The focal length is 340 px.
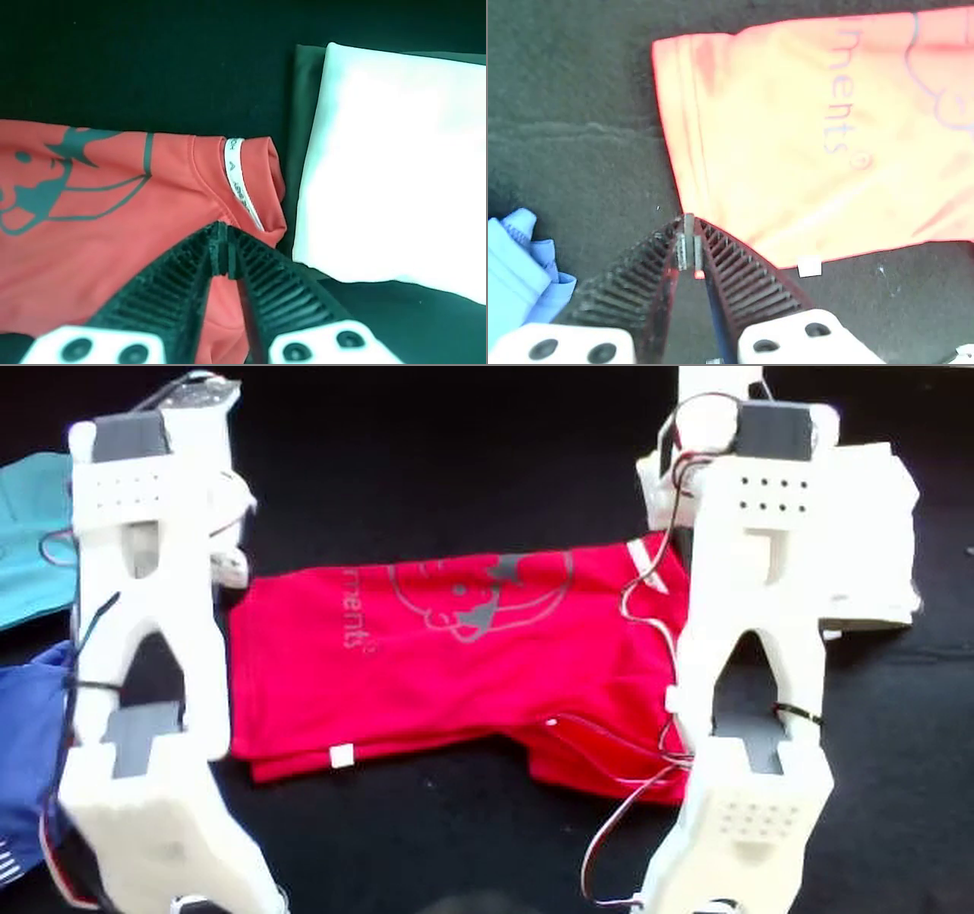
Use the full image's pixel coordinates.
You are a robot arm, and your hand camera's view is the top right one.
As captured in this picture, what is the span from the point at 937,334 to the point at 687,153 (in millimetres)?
232

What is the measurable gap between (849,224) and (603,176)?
0.473 ft

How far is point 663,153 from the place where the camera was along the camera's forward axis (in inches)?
7.23

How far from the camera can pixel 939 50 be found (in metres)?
0.17

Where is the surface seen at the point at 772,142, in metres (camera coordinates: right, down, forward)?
(0.026, -0.018, 0.182)

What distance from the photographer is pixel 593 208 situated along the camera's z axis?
195 millimetres

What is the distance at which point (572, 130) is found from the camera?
0.18m

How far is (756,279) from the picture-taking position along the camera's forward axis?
3.74 inches

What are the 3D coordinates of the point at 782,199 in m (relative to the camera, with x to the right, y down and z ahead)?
(0.033, 0.012, 0.192)

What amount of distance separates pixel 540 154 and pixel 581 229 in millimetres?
48

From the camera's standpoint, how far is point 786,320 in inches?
3.18

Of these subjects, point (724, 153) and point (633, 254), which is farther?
point (724, 153)

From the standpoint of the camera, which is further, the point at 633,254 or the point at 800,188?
the point at 800,188

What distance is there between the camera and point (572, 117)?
0.573 ft

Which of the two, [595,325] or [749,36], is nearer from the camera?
[595,325]

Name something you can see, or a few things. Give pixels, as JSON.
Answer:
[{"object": "blue shirt", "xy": [518, 262]}]

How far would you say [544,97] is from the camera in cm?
17.1

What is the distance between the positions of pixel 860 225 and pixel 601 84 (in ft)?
0.54
